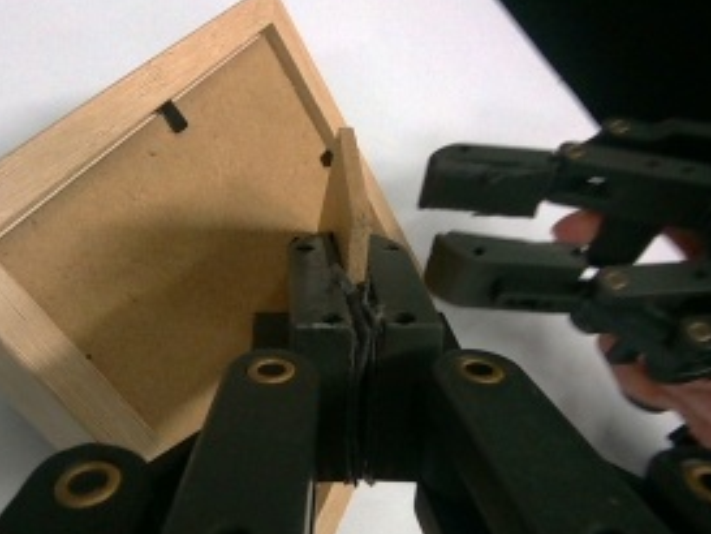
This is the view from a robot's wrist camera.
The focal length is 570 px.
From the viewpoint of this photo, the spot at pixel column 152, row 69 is 11.0 cm away.
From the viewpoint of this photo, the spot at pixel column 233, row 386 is 6.6 cm away.
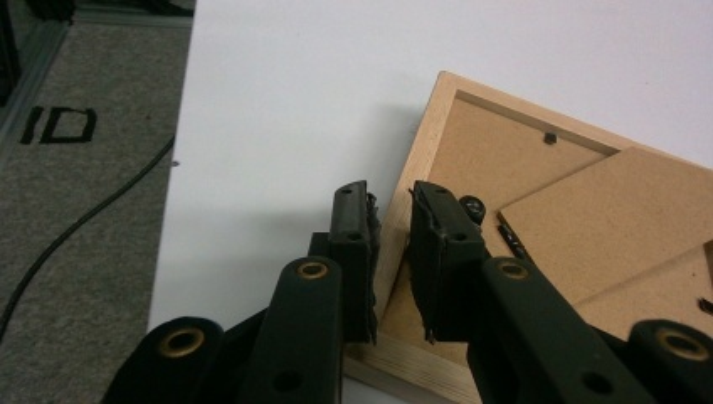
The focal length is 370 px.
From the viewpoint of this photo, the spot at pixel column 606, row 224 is 11.5 cm away.
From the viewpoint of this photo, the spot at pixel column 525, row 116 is 13.9 cm away.
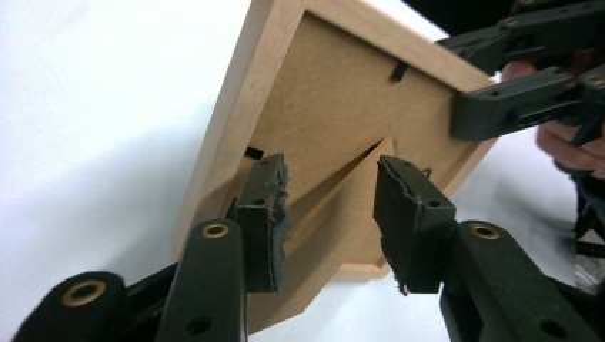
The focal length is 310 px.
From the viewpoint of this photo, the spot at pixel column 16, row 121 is 17.2 cm away.
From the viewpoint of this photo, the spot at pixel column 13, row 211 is 14.8 cm away.
